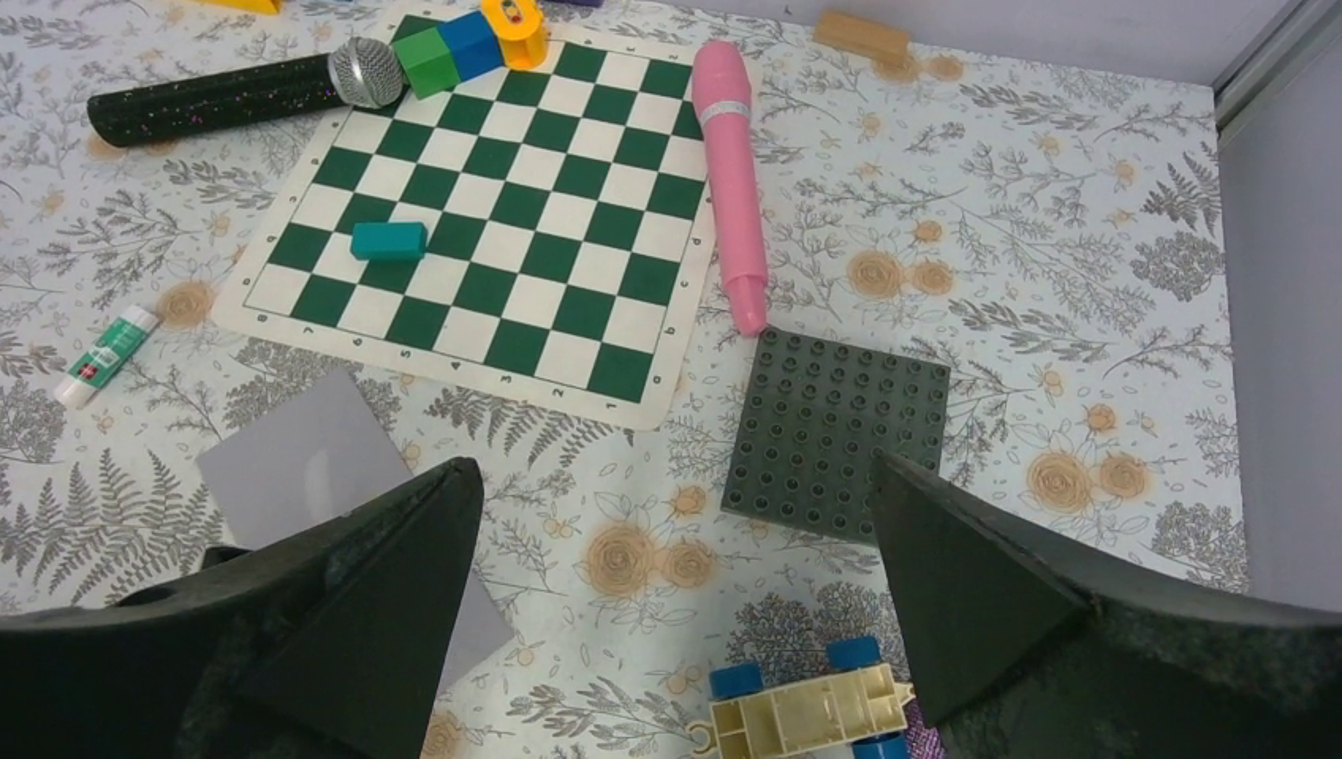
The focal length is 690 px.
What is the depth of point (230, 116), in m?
0.526
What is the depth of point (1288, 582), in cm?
40.5
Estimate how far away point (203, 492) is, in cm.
43.7
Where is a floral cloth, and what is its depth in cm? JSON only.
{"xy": [989, 193], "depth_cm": 51.1}
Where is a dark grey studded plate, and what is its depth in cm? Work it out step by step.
Location: (845, 402)
Edge pixels: (741, 419), (939, 462)
Apparent size = sqrt((939 - 741)**2 + (462 - 419)**2) = 203 px
Actual size ~ 12.6 cm
Distance = focal length * actual size / apparent size = 690 * 12.6 / 203 = 42.8 cm
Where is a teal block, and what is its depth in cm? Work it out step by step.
Location: (388, 241)
Edge pixels: (352, 241), (426, 241)
Apparent size = 426 - 352 = 74 px
Actual size ~ 5.3 cm
Distance = focal length * actual size / apparent size = 690 * 5.3 / 74 = 49.4 cm
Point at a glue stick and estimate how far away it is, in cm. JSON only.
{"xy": [90, 372], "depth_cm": 45.2}
